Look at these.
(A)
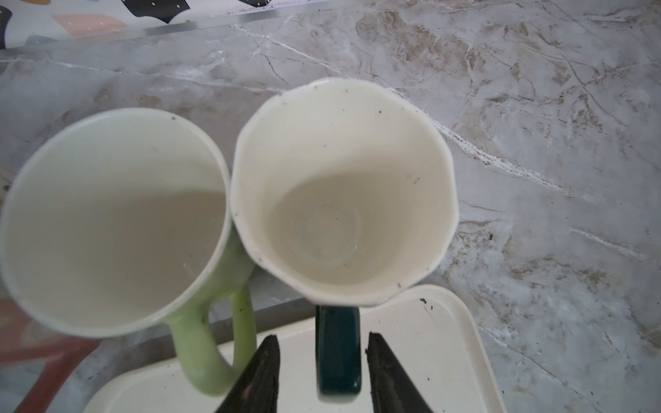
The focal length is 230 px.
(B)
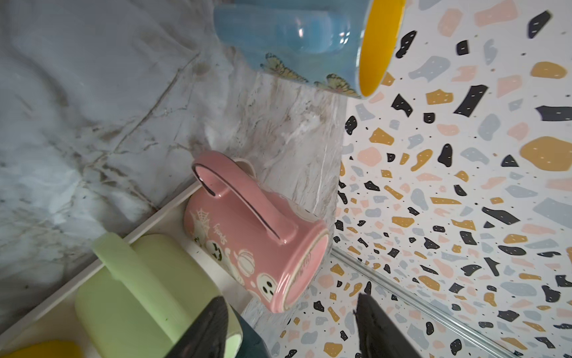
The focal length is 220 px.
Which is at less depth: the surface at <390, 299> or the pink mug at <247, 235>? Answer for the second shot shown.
That would be the pink mug at <247, 235>.
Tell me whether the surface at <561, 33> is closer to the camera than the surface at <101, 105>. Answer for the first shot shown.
nope
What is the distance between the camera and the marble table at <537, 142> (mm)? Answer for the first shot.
Its depth is about 237 millimeters.
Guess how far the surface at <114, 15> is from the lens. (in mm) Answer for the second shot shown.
Its depth is about 133 millimeters.
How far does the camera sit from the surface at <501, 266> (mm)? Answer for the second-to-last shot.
That's 198 millimeters.
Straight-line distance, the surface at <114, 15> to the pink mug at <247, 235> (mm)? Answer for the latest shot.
Somewhere around 154 millimeters.
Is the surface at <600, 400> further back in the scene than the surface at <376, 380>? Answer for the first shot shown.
yep
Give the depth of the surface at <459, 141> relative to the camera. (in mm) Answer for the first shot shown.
That's 230 millimeters.
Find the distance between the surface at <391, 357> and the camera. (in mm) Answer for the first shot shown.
Looks like 76 millimeters.
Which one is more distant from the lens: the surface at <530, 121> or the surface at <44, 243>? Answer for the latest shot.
My answer is the surface at <530, 121>.
